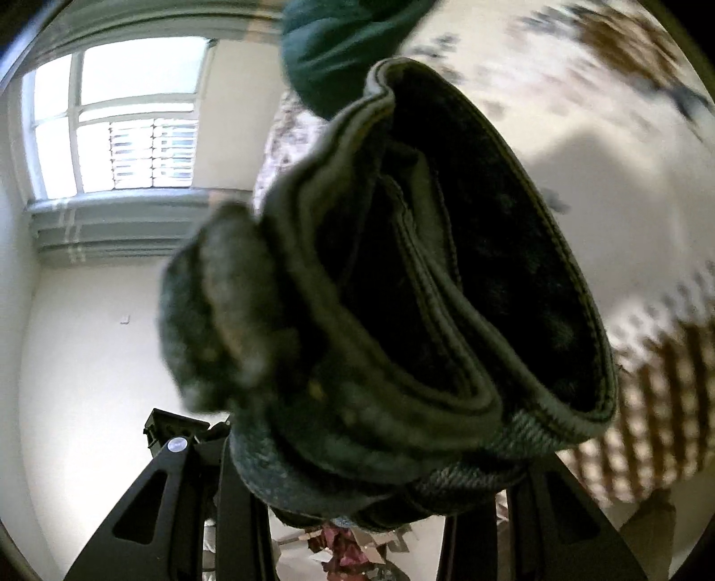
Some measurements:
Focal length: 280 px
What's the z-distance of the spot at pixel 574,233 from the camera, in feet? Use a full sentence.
The distance from the camera to the spot at pixel 574,233 is 0.8 ft.
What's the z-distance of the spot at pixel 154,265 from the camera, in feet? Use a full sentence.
The distance from the camera to the spot at pixel 154,265 is 6.5 ft.
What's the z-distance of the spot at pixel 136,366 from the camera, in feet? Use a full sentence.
The distance from the camera to the spot at pixel 136,366 is 5.2 ft.
